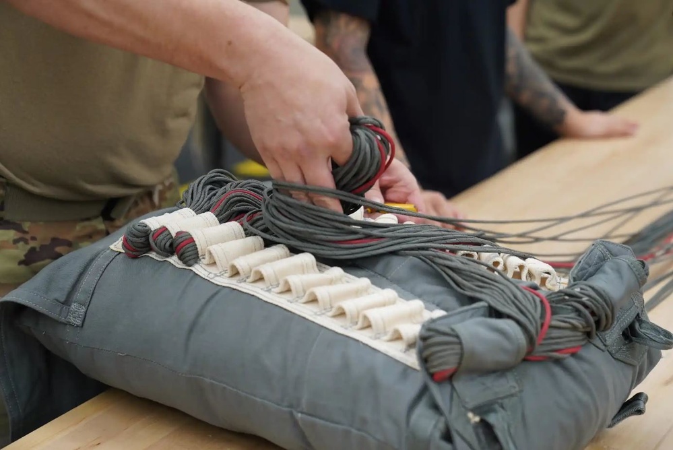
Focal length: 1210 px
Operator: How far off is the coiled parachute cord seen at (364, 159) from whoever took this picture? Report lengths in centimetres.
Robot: roughly 122.5 centimetres
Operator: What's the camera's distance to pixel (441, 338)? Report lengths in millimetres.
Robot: roughly 1049 millimetres
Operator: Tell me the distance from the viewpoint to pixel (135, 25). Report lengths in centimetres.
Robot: roughly 121.0 centimetres
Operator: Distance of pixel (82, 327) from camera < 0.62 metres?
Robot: no
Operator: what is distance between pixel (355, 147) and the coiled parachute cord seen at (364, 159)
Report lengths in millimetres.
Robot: roughly 15 millimetres
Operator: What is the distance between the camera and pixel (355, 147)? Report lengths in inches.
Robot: roughly 48.1 inches
